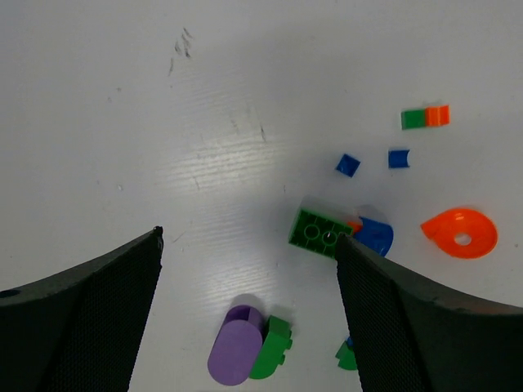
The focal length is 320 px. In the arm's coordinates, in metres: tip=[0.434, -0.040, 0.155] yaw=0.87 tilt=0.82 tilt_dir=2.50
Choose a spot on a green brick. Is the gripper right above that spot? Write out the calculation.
Green brick: at (315, 233)
Spot straight below the gripper: (264, 207)
Offset right in the picture ~ 0.044 m
Offset up in the picture ~ -0.020 m
Picture right, in the arm's axes = (cos(yaw), sin(yaw)) = (cos(0.87), sin(0.87)) = (0.645, 0.764)
Picture up, in the arm's axes = (-sin(yaw), cos(yaw)) = (-0.764, 0.645)
Move = offset right * picture right + offset up * picture up = 0.044 * (0.645, 0.764) + (-0.020) * (-0.764, 0.645) = (0.044, 0.021) m
Target = tip + move = (0.434, -0.040) + (0.044, 0.021) = (0.478, -0.019) m
Length of the move = sqrt(0.044**2 + 0.021**2) = 0.049 m
Lined up (within 0.02 m)? 0.049 >= 0.02, so no
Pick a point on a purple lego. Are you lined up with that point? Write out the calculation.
Purple lego: at (239, 342)
Spot straight below the gripper: (264, 207)
Offset right in the picture ~ -0.019 m
Offset up in the picture ~ -0.114 m
Picture right, in the arm's axes = (cos(yaw), sin(yaw)) = (cos(0.87), sin(0.87)) = (0.645, 0.764)
Picture up, in the arm's axes = (-sin(yaw), cos(yaw)) = (-0.764, 0.645)
Move = offset right * picture right + offset up * picture up = -0.019 * (0.645, 0.764) + (-0.114) * (-0.764, 0.645) = (0.075, -0.088) m
Target = tip + move = (0.434, -0.040) + (0.075, -0.088) = (0.509, -0.128) m
Length of the move = sqrt(0.075**2 + (-0.088)**2) = 0.116 m
Lined up (within 0.02 m)? 0.116 >= 0.02, so no
